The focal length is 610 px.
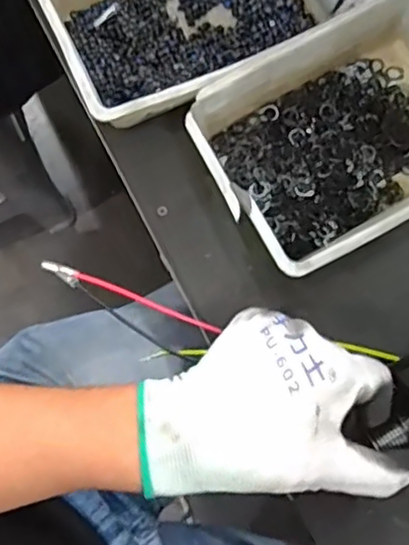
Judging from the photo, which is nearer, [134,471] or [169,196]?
[134,471]

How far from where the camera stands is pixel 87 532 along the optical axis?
1.505ft

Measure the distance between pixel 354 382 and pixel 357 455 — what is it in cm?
4.2

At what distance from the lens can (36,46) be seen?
0.671 metres

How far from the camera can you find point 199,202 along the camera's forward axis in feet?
1.427

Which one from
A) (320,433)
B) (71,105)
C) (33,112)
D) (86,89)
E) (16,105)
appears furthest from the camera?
(33,112)

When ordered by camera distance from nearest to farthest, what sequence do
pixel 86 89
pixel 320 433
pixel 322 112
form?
pixel 320 433
pixel 86 89
pixel 322 112

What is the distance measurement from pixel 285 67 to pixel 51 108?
83.9 centimetres

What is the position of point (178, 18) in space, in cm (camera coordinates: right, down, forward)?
(-2.1, -20.3, 47.0)

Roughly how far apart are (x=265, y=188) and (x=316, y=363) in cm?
15.5

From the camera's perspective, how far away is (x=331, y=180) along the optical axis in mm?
434

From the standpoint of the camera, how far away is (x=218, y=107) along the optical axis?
16.29 inches

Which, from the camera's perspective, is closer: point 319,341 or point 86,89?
point 319,341

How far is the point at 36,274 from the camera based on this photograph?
123.9 cm

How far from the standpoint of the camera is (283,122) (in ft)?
1.453

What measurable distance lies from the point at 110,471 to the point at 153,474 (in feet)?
0.081

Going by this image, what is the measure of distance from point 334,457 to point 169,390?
9.7 centimetres

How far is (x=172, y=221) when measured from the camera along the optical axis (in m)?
0.437

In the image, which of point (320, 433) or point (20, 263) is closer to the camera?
point (320, 433)

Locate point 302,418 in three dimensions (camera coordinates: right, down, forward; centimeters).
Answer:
(5.0, 7.4, 32.2)

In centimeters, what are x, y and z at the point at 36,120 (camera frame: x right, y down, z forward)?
(-36.4, -33.0, 128.2)

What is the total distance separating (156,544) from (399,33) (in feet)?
1.476

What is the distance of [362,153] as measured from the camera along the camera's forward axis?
0.440 meters
